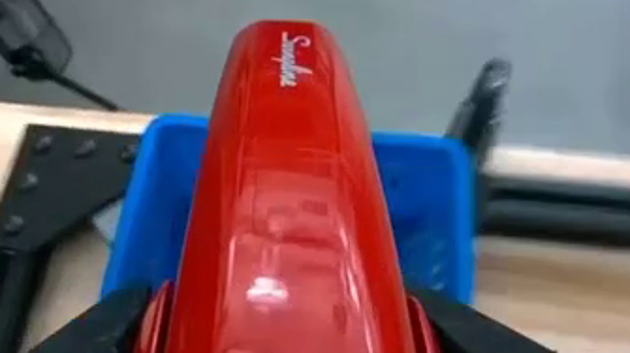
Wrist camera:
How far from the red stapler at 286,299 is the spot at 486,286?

approximately 206 mm

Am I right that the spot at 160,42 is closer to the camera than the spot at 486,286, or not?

no

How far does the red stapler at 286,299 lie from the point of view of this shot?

approximately 76 mm

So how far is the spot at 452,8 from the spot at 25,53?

approximately 994 mm

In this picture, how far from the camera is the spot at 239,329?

approximately 72 mm

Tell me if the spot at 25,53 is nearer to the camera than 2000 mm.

yes

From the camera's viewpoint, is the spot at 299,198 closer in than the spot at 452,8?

yes

